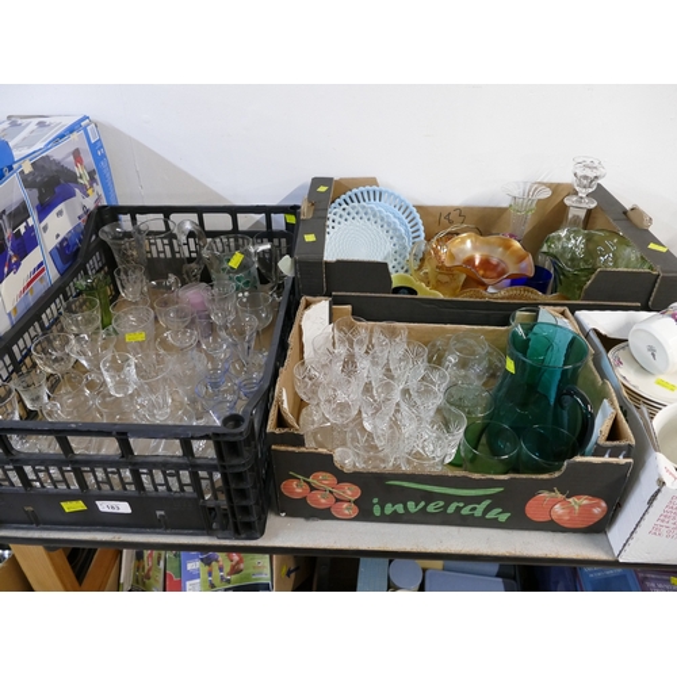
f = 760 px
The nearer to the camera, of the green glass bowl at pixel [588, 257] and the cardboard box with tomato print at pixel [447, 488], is the cardboard box with tomato print.
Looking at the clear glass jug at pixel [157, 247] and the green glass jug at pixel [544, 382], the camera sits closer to the green glass jug.
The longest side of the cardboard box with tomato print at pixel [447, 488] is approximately 43 centimeters.
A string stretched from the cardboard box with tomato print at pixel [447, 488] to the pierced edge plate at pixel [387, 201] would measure 53 centimeters.
